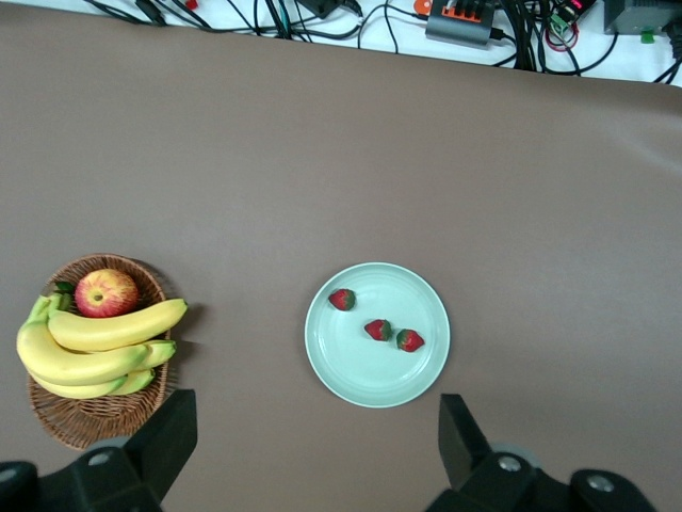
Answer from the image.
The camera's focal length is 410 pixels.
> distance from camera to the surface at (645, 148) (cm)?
58.8cm
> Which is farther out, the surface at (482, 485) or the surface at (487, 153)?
the surface at (487, 153)
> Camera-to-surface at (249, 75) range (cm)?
63.2cm
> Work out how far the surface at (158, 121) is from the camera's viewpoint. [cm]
63.6cm
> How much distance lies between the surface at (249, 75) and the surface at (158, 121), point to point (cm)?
15.9cm
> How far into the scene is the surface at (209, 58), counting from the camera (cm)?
63.8cm
